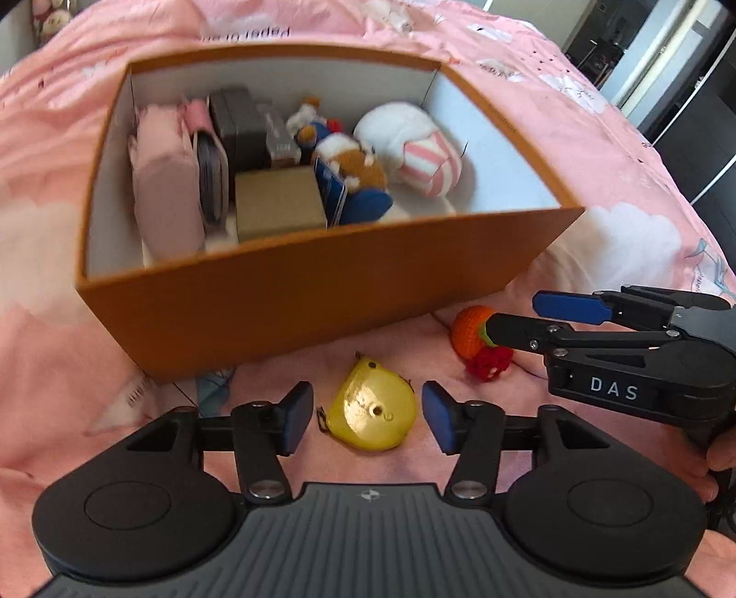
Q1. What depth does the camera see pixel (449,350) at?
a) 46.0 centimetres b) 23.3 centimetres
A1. b

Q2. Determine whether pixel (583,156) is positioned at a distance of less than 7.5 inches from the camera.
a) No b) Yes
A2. a

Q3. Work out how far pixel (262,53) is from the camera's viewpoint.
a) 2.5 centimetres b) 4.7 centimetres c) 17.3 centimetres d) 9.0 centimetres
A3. c

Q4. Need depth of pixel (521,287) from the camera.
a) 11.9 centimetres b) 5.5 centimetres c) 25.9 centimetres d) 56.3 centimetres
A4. c

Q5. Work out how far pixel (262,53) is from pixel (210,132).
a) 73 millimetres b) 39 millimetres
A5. a

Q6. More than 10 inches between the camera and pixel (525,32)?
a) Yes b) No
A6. a

